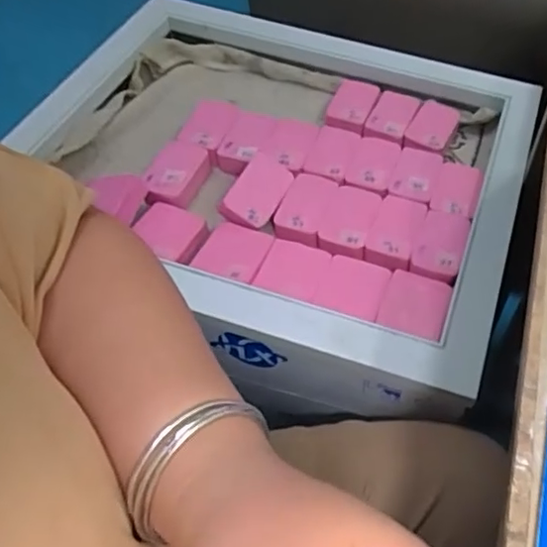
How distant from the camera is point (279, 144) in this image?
617 mm

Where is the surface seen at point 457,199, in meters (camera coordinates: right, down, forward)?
(0.186, -0.075, 0.558)

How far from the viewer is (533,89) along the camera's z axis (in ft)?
2.028

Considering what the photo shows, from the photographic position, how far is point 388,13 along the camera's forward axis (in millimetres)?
814

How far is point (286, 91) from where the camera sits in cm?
70.8

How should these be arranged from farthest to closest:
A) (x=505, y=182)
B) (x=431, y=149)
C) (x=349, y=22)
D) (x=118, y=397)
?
(x=349, y=22), (x=431, y=149), (x=505, y=182), (x=118, y=397)

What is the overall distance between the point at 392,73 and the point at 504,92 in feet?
0.442

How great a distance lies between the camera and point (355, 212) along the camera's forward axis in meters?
0.559

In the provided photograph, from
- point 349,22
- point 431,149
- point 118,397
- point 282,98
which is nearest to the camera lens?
point 118,397

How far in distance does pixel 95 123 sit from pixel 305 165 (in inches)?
9.53

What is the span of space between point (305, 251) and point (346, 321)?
0.326ft

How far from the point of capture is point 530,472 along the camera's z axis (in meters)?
0.253

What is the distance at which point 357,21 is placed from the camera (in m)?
0.867

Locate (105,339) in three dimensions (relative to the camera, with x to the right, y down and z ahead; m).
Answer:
(-0.071, 0.028, 0.272)

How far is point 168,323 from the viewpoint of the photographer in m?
0.286

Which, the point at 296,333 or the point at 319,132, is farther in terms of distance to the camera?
the point at 319,132

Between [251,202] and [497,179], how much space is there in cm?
24.6

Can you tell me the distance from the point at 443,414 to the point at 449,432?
0.051ft

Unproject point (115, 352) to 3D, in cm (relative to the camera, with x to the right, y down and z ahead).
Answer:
(-6.5, 3.3, 26.5)

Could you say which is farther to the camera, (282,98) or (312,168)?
(282,98)

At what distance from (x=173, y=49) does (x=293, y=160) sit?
0.240 meters

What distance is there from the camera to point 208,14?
28.57 inches

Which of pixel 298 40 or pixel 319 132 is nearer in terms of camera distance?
pixel 319 132
